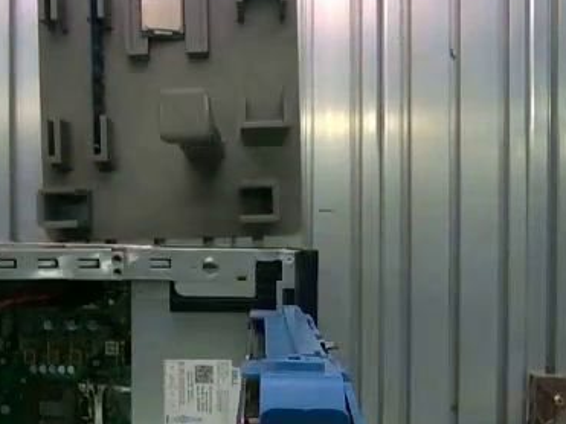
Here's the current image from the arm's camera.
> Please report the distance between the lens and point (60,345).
around 46.3 cm
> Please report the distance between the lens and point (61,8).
around 47.7 cm
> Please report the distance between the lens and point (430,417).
around 49.0 cm
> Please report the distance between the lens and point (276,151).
around 48.8 cm
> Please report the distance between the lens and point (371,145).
around 49.8 cm
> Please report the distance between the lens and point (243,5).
around 47.5 cm
